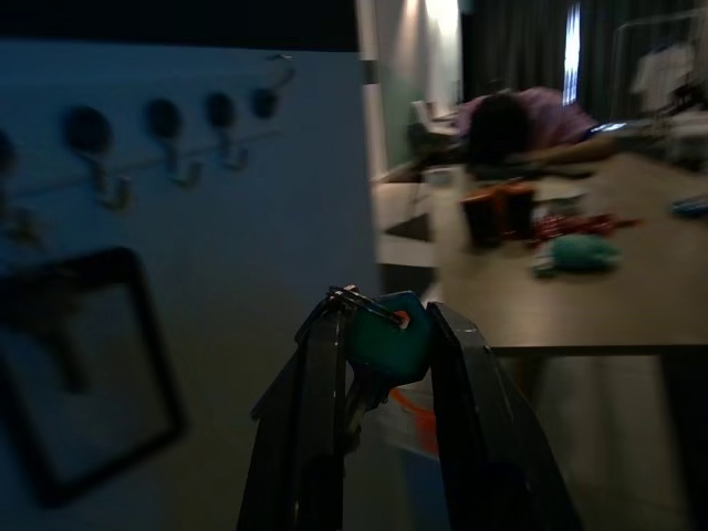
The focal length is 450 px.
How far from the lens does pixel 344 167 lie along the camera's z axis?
0.398 m

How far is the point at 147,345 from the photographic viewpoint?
23.0 cm

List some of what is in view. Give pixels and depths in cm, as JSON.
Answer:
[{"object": "keys", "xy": [383, 344], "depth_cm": 10.0}]

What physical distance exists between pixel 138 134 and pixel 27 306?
0.296 feet

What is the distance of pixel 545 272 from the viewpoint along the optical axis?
2.310ft

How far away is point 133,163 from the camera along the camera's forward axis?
213mm

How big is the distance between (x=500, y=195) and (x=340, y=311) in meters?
0.802

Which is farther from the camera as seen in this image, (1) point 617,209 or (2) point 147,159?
(1) point 617,209

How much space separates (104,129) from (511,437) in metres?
0.206

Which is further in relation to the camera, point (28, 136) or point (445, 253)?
point (445, 253)

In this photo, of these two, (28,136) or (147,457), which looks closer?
(28,136)

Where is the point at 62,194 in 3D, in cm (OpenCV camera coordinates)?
(-12.3, -3.0, 18.8)

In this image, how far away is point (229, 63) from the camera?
0.848 ft

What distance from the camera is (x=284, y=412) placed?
7.8 centimetres

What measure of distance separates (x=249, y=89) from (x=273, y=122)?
3.0cm

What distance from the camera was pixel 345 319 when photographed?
0.339 ft

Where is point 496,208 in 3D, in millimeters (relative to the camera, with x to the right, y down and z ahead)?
(251, -102, 819)

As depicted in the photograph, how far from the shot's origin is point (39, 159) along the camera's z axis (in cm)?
17.9
